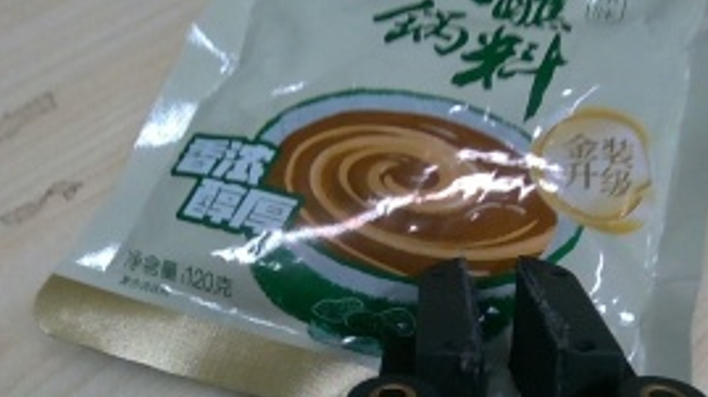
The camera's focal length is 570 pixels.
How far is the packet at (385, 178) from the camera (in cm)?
13.4
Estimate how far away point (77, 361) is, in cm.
11.9
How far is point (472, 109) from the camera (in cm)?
12.3
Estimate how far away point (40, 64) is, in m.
0.146
